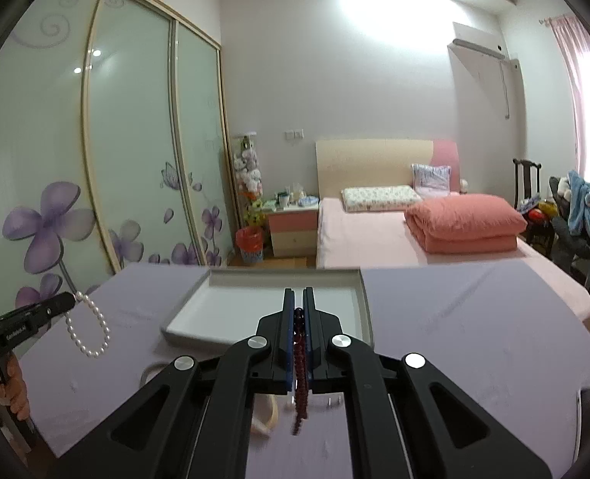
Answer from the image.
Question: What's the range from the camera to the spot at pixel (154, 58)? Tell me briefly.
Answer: 1.01m from the camera.

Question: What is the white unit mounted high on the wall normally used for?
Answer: Cooling or heating the room's air.

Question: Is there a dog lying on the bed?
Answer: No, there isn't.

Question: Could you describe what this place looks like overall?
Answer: It's a bright bedroom with a pink bed against the back wall and a tall wardrobe with purple flowers on its sliding doors. In the foreground is a lilac-covered table with a shallow white tray and some jewelry-like items, and a black gripper reaches in from the bottom. Another dark gripper at the left edge has a string of pearl-like beads by its tip.

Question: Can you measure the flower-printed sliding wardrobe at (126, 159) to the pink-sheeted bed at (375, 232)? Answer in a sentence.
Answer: My estimate is 1.56m.

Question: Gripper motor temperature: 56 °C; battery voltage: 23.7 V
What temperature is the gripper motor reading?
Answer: 56 °C

